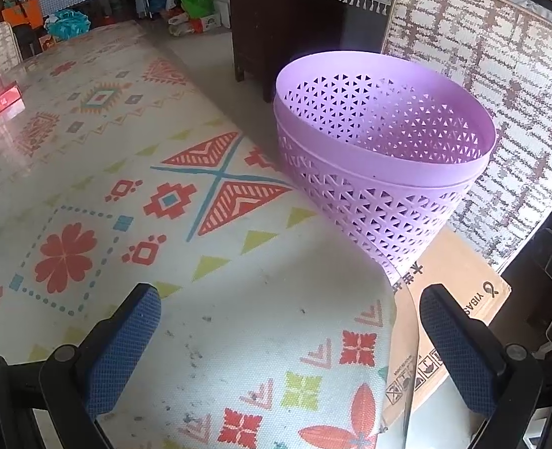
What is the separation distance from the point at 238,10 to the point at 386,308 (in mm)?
1730

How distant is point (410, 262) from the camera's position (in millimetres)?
314

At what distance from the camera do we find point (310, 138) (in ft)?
0.677

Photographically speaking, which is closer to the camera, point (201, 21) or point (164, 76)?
point (164, 76)

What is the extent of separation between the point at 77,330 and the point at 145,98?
0.241 meters

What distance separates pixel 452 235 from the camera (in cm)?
45.3

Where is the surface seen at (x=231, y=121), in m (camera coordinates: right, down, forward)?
(-0.039, -0.088, 0.255)

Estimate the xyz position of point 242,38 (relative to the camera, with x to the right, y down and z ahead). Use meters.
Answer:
(-0.201, -1.042, 1.504)

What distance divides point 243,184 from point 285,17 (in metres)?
1.452

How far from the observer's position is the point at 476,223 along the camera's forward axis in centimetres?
47.0

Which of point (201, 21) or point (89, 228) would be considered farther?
point (201, 21)

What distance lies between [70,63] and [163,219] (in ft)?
1.484

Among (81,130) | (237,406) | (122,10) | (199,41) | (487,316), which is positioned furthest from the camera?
(122,10)

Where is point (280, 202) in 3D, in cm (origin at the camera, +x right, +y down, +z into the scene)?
(0.3, -1.4, 19.6)

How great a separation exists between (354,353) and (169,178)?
0.546 ft

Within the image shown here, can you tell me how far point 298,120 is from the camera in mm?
207

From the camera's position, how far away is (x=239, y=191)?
0.664 ft

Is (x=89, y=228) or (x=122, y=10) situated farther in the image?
(x=122, y=10)

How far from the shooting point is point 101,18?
216.2 centimetres

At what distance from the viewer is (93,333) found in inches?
3.06

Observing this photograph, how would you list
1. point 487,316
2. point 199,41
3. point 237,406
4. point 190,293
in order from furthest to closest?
point 199,41 → point 487,316 → point 190,293 → point 237,406

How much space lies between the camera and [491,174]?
411 millimetres

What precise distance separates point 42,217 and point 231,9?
1.721m
